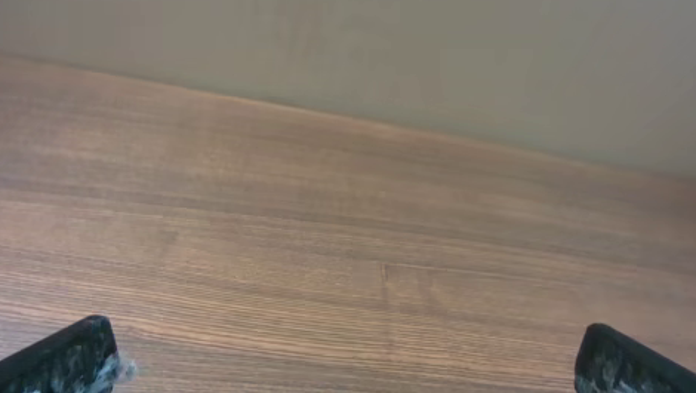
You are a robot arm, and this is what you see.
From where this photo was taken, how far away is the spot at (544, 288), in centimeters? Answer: I'd say 40.9 cm.
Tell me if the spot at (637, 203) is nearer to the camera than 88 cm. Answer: Yes.
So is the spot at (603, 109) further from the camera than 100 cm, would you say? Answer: No.
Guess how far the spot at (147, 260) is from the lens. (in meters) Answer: Approximately 0.342 m.
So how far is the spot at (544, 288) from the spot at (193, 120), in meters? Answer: It's about 0.395 m.
